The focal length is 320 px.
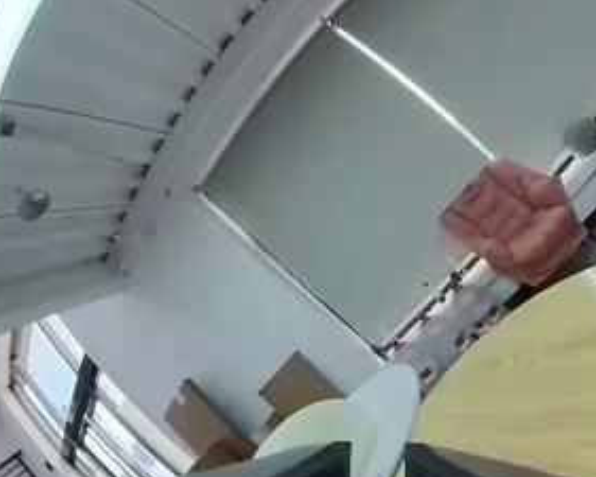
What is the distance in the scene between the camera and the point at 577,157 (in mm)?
1642

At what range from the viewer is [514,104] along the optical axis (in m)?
1.85

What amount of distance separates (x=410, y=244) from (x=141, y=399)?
3144 millimetres

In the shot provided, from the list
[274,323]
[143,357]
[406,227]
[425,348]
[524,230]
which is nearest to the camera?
[524,230]

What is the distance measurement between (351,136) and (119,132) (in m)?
1.59

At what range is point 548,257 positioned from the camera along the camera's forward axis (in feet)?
4.17

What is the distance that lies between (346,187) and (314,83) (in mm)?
826

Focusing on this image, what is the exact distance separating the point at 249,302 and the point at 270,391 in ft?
2.48

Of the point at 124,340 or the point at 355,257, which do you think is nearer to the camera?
the point at 355,257

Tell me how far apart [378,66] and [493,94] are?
0.83 meters

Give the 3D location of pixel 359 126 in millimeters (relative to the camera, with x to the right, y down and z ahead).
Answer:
(416, -816, 2264)

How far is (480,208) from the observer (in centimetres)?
183.4

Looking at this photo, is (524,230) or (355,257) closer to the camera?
(524,230)

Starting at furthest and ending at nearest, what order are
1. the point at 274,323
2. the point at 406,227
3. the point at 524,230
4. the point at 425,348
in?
the point at 274,323
the point at 406,227
the point at 425,348
the point at 524,230

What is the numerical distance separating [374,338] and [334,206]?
1048 millimetres

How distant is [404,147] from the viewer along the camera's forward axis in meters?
2.16

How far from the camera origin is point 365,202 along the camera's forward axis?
7.486ft

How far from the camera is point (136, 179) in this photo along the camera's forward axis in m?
2.63

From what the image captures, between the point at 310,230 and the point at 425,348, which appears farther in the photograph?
the point at 310,230

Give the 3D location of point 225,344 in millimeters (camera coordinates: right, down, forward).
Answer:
(-629, 871, 2648)

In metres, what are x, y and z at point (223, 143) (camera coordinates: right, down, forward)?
(-0.598, -0.758, 2.617)

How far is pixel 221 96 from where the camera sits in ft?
7.80

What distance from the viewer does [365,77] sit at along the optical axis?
2.22 metres
